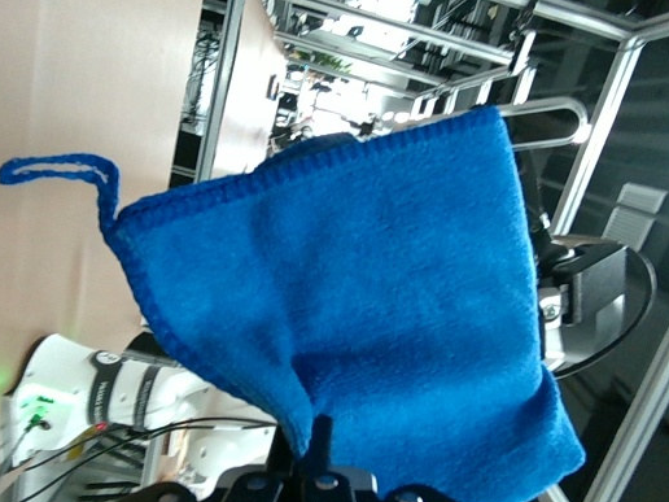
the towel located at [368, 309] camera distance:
7.5 in.
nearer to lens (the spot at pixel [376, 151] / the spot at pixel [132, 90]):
The spot at pixel [376, 151].
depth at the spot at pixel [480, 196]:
7.9 in.
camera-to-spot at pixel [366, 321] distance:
7.5 in.
